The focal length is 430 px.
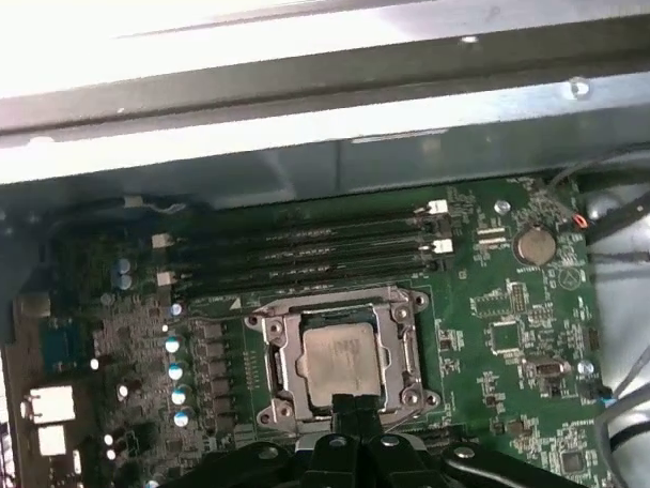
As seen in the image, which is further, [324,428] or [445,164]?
[324,428]

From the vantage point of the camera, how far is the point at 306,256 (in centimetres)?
23.7

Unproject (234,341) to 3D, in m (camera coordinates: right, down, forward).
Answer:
(-0.051, 0.055, 0.238)

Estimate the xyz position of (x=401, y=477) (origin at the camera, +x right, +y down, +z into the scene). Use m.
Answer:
(0.017, 0.052, 0.093)

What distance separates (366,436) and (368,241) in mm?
130

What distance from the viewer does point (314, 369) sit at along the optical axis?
0.229 metres

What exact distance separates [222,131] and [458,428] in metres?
0.214

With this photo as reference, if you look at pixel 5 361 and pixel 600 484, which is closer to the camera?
pixel 5 361

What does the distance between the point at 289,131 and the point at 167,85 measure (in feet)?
0.090

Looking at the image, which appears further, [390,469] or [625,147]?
[625,147]

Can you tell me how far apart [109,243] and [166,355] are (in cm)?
7.1

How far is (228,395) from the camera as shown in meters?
0.236

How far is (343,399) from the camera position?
14.5 centimetres

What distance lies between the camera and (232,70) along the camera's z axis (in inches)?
3.51

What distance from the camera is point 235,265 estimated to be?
0.781ft

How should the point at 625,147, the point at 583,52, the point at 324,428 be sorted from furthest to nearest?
the point at 324,428 → the point at 625,147 → the point at 583,52

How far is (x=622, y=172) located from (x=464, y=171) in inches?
4.28

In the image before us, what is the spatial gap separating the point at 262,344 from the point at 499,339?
0.133 m

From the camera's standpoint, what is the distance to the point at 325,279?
23.6 cm

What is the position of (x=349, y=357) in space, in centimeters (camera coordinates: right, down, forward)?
(1.3, 6.1, 22.8)

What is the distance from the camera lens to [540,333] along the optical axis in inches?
9.25

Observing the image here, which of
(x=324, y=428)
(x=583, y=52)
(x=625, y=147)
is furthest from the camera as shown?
(x=324, y=428)

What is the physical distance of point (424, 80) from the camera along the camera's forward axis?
89 mm
